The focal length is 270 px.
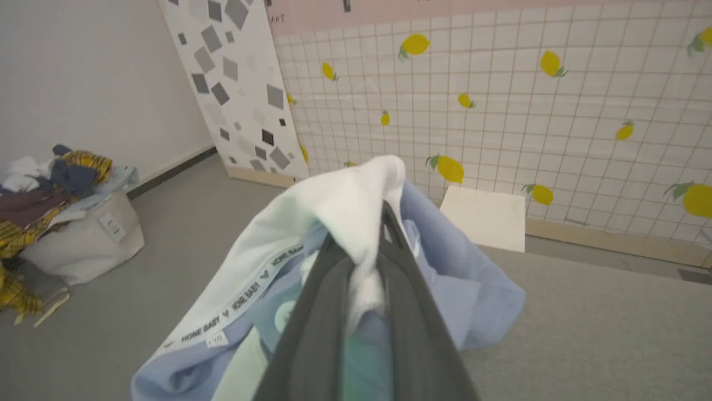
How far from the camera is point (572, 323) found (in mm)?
248

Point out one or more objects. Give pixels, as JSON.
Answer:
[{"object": "garment", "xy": [461, 294]}]

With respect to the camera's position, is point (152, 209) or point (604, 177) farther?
point (152, 209)

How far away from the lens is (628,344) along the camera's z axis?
0.732 ft

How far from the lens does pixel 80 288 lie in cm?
87.3

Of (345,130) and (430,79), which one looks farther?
(345,130)

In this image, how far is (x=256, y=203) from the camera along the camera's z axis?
1149 millimetres

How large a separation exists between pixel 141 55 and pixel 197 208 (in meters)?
0.773

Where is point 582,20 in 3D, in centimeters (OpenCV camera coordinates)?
(43.5, -32.4, 50.3)

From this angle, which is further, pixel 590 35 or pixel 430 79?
pixel 430 79

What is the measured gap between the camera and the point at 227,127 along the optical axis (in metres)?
1.151

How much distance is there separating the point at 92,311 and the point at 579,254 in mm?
1406

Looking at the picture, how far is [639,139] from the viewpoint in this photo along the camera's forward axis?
554 mm

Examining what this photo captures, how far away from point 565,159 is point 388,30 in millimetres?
528

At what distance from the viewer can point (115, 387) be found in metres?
0.605

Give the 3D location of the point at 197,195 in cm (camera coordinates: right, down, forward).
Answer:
(-72.7, 2.3, 127.0)

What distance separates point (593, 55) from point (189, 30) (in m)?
1.177

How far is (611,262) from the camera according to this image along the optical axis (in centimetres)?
67.4
